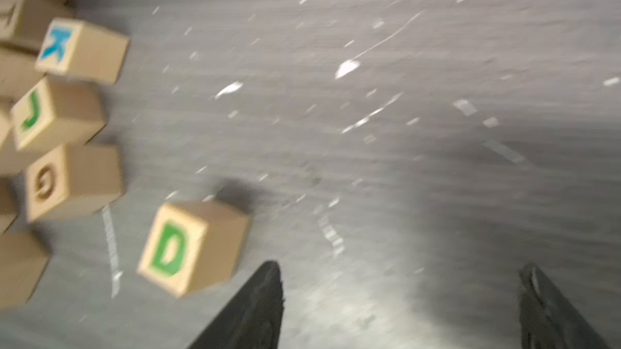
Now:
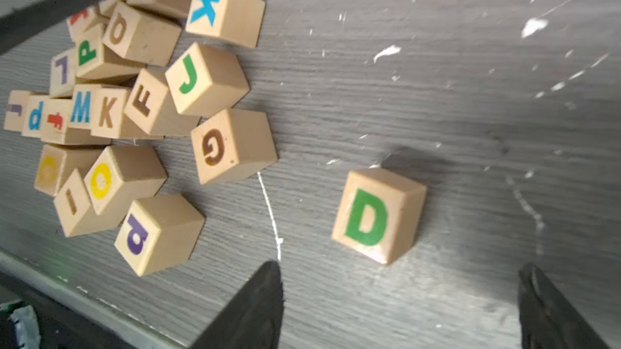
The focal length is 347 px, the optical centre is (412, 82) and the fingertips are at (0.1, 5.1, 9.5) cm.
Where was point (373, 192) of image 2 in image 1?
[178, 224]
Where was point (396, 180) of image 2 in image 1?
[212, 211]
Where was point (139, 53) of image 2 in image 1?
out of view
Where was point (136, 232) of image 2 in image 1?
out of view
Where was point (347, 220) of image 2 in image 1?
[153, 251]
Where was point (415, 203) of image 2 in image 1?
[233, 233]
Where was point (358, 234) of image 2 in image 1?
[161, 265]
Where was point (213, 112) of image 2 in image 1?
[51, 148]
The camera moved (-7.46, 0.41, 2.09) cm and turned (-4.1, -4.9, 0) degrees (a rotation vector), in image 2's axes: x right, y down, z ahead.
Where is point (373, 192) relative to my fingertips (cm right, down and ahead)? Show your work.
Match in image 1: (178, 224)
Lens distortion: small
Without the rotation = (178, 224) rotated by (4.1, 4.9, 0) degrees = (224, 189)
Parallax in x = 224 - 373 = -149 px
Pixels from centre = 224 - 412 = -188 px
Depth = (focal length · move right - pixels from centre · move ahead) / parallax = (347 · (-7.46) - (-188) · 2.09) / (-149) = (-2588.62 - (-392.92)) / (-149) = -2195.7 / (-149) = 14.7 cm
Right of the camera ≈ -1.7 cm
Down from the camera ≈ 4.4 cm
Offset = (right, down, depth) - fingertips = (-1.7, 4.4, 14.7) - (0.1, 5.1, 9.5) = (-1.8, -0.7, 5.2) cm
Would the fingertips close on that exact spot? no
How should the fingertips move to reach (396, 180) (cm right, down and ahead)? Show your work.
Match in image 1: (212, 211)
Lens distortion: small
Without the rotation = (212, 211) rotated by (4.1, 4.9, 0) degrees = (254, 179)
Parallax in x = 254 - 396 = -142 px
Pixels from centre = 254 - 412 = -158 px
Depth = (focal length · move right - pixels from centre · move ahead) / parallax = (347 · (-7.46) - (-158) · 2.09) / (-142) = (-2588.62 - (-330.22)) / (-142) = -2258.4 / (-142) = 15.9 cm
Right of the camera ≈ -0.8 cm
Down from the camera ≈ 4.2 cm
Offset = (right, down, depth) - fingertips = (-0.8, 4.2, 15.9) - (0.1, 5.1, 9.5) = (-0.9, -0.9, 6.4) cm
Would the fingertips close on that exact spot? no
